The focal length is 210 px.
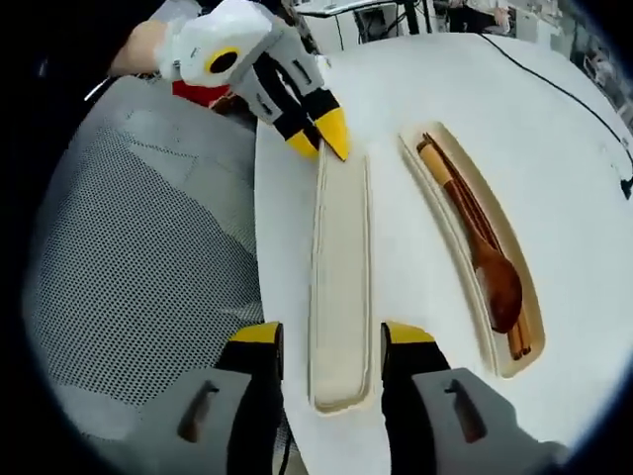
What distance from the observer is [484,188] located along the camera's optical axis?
13.6 centimetres

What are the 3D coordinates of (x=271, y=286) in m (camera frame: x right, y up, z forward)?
(-0.054, -0.053, 0.194)

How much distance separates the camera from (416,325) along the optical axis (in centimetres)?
13.9

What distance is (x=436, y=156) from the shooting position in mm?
169

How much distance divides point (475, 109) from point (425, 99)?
0.070 meters

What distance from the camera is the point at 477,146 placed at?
0.554ft

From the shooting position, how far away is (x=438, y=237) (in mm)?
157

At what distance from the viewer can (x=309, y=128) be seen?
0.174m

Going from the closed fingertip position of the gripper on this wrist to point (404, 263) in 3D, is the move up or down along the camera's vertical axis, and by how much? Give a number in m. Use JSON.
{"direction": "up", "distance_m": 0.030}

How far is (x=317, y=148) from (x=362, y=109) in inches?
4.86

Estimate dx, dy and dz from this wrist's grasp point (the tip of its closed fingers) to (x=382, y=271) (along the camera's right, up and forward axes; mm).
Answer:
(34, 23, 37)

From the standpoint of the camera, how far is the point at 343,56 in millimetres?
331

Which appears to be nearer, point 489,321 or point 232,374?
point 232,374

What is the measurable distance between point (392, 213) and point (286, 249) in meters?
0.106

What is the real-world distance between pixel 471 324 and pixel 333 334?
0.109 m

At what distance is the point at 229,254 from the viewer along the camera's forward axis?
21.8cm

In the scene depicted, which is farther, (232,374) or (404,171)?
(404,171)

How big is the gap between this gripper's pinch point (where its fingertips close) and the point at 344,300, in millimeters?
12

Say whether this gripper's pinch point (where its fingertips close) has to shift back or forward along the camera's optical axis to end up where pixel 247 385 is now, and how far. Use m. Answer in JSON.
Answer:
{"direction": "back", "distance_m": 0.073}

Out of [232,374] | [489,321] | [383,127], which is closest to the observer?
[232,374]

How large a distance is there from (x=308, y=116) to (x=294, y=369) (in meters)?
0.231

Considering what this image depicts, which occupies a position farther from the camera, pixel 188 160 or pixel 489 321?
pixel 188 160

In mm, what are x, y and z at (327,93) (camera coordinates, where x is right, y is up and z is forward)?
(1, 115, 146)

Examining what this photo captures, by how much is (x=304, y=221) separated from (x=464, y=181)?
0.522ft

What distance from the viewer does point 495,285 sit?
114 mm

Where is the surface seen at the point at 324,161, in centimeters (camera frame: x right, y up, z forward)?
(-0.1, 6.0, 17.1)

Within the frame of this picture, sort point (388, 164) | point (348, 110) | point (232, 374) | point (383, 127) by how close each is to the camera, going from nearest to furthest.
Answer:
point (232, 374)
point (388, 164)
point (383, 127)
point (348, 110)
